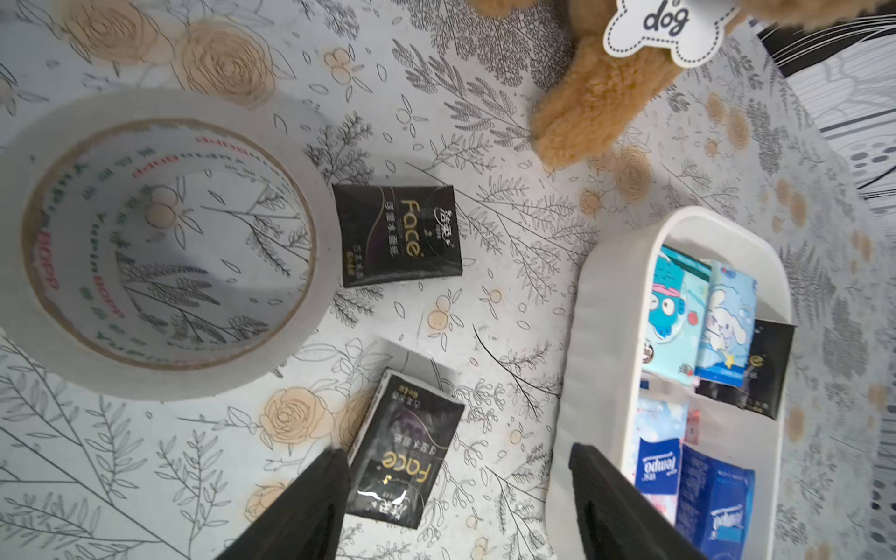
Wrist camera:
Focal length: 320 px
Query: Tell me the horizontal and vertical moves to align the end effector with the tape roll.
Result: Adjust 12.7cm left and 2.7cm up.
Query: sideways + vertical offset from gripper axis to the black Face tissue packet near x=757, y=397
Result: It's 21.4cm right and 8.0cm down.
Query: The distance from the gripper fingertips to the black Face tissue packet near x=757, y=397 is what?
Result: 24.9cm.
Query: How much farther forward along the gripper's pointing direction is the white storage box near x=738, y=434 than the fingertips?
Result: 10.4cm ahead.
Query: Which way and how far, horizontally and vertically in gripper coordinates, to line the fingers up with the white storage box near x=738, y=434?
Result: Go 22.0cm right and 11.9cm down.
